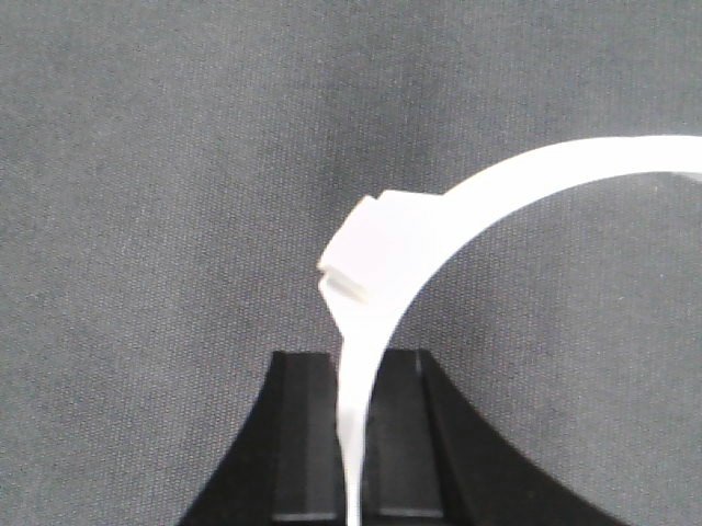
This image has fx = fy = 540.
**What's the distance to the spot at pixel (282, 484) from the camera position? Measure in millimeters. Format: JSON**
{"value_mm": 78}

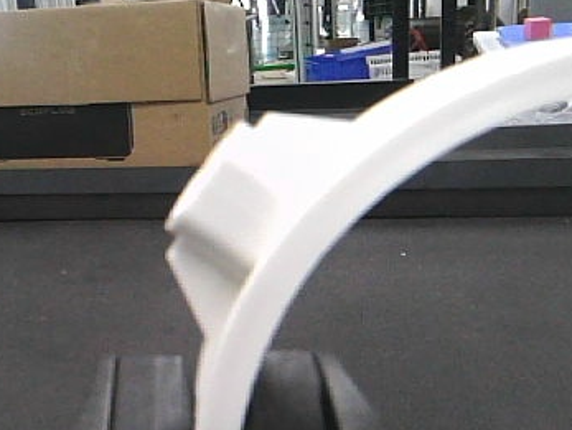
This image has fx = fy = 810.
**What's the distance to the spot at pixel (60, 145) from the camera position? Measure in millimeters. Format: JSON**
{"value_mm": 1087}

